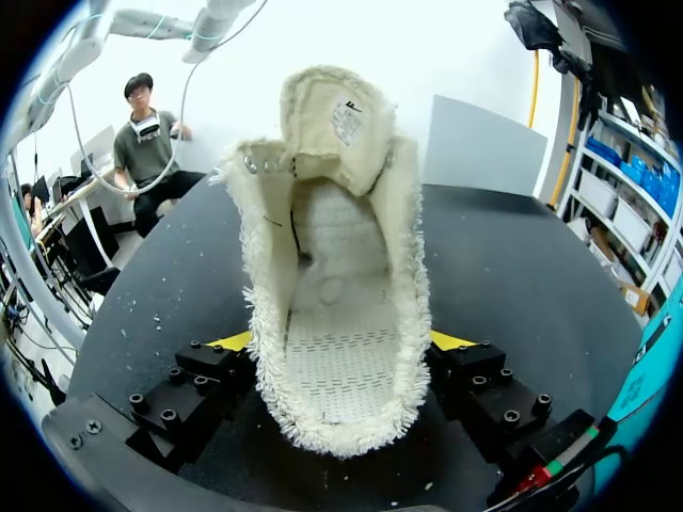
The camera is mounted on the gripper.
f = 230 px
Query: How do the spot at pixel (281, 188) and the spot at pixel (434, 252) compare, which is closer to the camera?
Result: spot at pixel (281, 188)
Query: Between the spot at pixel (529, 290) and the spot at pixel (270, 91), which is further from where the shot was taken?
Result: spot at pixel (270, 91)
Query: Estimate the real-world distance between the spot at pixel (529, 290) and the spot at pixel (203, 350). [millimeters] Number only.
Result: 238
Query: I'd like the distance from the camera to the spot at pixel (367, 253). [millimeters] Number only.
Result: 160
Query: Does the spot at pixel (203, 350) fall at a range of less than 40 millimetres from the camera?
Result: no
